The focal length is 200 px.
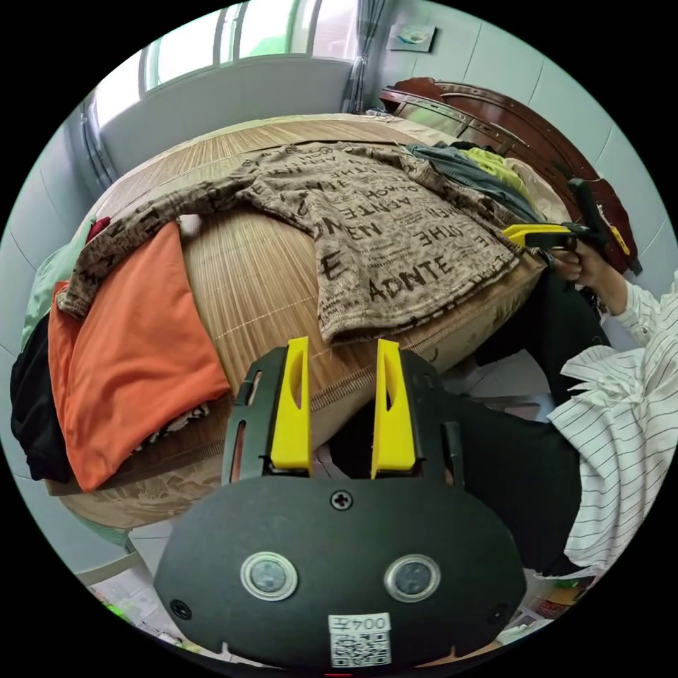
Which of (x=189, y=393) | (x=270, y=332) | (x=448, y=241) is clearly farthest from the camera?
(x=448, y=241)

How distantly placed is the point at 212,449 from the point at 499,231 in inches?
27.94

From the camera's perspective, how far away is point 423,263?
29.6 cm

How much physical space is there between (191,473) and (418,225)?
533 mm

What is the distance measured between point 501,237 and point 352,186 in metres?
0.380

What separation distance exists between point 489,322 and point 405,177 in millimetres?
439

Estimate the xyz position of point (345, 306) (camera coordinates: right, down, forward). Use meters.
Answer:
(0.002, -0.043, 0.219)

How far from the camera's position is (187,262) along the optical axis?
0.260 meters

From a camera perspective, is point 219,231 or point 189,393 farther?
point 219,231

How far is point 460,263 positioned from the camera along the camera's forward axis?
0.304 metres

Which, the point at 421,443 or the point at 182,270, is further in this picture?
the point at 182,270

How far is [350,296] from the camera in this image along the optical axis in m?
0.222

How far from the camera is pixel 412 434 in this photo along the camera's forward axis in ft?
0.229

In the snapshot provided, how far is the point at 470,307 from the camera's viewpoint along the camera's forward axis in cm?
28.0

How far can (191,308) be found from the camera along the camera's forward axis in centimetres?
20.7

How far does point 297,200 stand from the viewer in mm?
302

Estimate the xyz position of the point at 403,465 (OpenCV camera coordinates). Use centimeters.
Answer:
(2.1, 4.2, 6.1)

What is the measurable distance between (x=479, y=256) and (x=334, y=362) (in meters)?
0.353

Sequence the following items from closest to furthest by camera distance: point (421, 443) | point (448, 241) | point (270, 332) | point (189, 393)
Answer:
point (421, 443) → point (189, 393) → point (270, 332) → point (448, 241)

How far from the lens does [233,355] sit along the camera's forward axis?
215 mm

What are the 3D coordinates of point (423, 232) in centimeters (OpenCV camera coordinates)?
(15.2, -21.7, 32.7)

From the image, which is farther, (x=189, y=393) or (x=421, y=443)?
(x=189, y=393)

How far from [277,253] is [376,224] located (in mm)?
182
